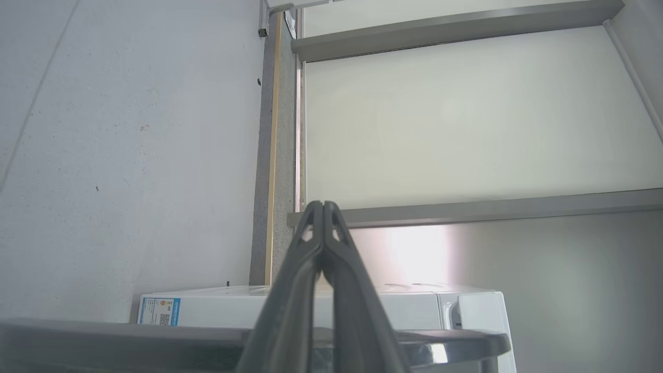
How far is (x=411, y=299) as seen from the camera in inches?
18.20

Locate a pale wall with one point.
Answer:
[129,155]
